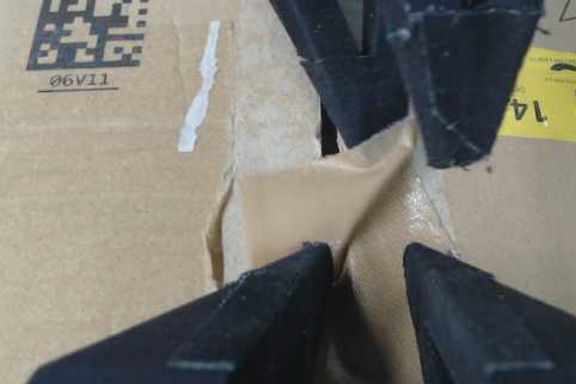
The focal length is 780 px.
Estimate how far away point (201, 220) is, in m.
0.18
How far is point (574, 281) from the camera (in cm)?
17.9
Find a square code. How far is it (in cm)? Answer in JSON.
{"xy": [91, 30], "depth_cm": 21.6}
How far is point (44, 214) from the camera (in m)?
0.19
